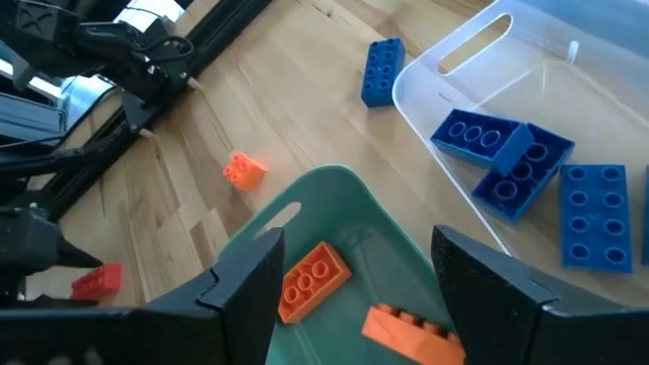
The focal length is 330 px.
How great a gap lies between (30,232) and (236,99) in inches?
9.94

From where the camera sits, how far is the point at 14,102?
2466 millimetres

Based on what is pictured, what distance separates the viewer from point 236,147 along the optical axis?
398 mm

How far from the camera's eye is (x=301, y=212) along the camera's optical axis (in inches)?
10.09

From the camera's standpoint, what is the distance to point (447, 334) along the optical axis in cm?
21.1

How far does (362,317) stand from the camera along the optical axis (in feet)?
0.847

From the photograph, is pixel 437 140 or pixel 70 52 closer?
pixel 437 140

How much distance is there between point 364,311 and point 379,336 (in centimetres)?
4.0

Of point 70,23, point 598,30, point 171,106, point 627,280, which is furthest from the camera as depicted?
point 171,106

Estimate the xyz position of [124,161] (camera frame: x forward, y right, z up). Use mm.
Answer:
(505, -319, 34)

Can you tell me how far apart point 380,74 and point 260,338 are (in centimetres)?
28.2

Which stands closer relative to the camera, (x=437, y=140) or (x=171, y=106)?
(x=437, y=140)

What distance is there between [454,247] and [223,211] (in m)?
0.322

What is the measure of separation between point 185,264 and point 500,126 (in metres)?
0.342

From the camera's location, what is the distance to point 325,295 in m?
0.271

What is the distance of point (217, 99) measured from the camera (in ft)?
1.474

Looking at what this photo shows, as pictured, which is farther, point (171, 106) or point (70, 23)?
point (171, 106)

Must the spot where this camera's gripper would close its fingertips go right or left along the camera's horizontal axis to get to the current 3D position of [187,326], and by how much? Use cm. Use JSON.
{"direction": "left", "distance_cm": 3.2}

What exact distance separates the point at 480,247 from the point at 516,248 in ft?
0.565

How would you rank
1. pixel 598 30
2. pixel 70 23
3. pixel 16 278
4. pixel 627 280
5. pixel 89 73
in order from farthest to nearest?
1. pixel 89 73
2. pixel 70 23
3. pixel 16 278
4. pixel 598 30
5. pixel 627 280

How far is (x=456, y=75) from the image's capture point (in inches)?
11.68

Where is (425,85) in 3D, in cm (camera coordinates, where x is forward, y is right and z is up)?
(30.8, 8.9, 9.2)

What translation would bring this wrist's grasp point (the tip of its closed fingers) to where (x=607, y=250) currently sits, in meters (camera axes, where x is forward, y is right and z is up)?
(0.077, 0.148, -0.020)

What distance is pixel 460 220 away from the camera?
0.253 meters

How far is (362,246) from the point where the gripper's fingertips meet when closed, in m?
0.173

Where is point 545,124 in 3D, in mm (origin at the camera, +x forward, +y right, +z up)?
(249, 164, 46)

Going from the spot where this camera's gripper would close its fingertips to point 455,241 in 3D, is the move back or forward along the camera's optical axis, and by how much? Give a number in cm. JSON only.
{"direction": "back", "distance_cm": 1.9}
